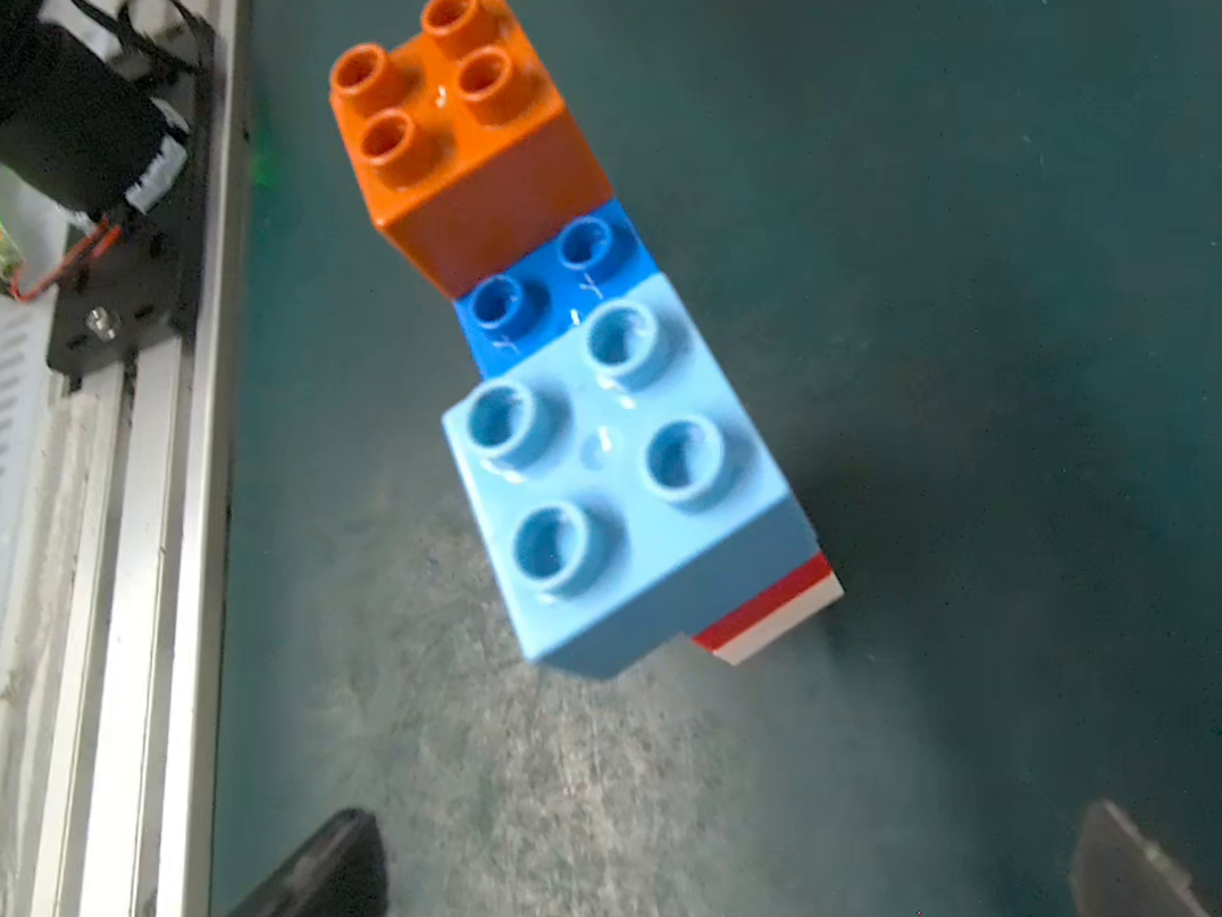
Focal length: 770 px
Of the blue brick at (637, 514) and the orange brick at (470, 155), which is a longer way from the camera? the orange brick
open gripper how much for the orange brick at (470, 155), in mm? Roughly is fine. 33 mm
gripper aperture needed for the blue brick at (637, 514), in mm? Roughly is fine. 35 mm
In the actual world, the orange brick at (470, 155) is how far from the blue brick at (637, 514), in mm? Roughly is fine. 60 mm
